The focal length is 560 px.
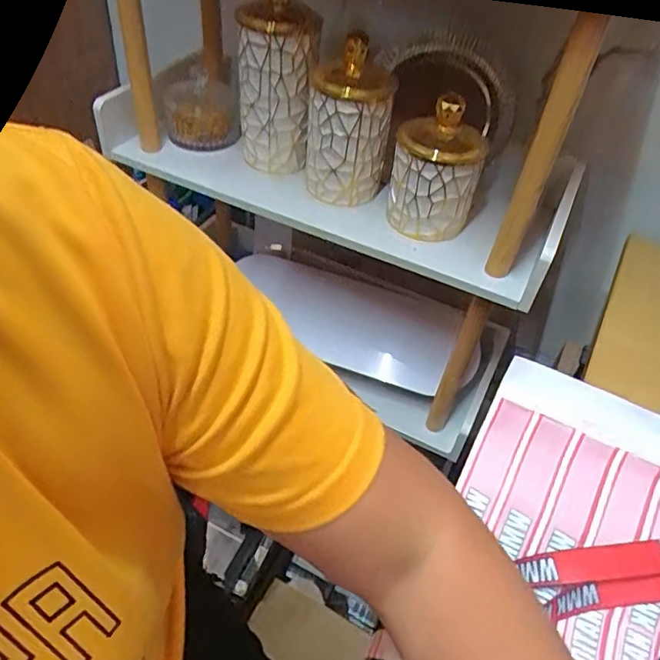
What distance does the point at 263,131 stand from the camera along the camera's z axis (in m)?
0.78

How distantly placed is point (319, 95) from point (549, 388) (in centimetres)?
45.4

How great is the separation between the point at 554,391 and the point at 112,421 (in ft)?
1.23

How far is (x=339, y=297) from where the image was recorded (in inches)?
39.66

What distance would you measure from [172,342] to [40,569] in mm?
93

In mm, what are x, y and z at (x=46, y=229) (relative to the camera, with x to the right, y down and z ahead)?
(-95, -33, 188)

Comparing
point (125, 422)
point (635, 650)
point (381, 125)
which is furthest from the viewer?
point (381, 125)

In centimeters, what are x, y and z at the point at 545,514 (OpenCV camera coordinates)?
(17.2, 14.7, 44.9)

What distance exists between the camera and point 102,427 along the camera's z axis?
0.20 metres

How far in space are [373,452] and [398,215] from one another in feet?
1.67

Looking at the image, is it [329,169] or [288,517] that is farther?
[329,169]

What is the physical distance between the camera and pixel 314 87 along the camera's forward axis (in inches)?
28.61

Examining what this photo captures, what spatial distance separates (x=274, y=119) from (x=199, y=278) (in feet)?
2.02

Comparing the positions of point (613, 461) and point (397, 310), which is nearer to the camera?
point (613, 461)

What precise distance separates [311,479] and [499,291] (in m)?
0.45

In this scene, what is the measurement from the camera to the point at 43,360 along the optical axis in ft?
0.62

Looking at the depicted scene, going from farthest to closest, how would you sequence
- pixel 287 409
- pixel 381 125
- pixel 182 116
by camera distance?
pixel 182 116 → pixel 381 125 → pixel 287 409

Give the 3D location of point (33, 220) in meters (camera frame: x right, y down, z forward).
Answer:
(-0.098, -0.036, 0.186)

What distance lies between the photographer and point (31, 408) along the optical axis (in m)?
0.19

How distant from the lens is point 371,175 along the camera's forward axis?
75.7 centimetres

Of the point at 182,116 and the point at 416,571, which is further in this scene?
the point at 182,116

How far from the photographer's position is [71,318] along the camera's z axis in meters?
0.19

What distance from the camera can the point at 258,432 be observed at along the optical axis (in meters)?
0.24
